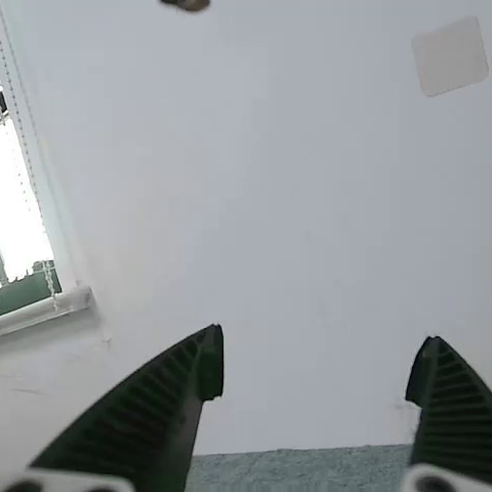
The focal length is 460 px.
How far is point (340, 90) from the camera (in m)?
0.450
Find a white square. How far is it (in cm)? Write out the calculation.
Location: (450, 53)
Opposite edges: (441, 28), (459, 87)
Size in the image = √((459 − 441)² + (87 − 28)²) = 62 px
True size ≈ 5.2 cm
Distance from the camera = focal length × true size ÷ size in the image = 460 × 5.2 ÷ 62 = 38.6 cm
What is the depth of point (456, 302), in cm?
43.6
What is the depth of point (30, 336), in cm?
80.0
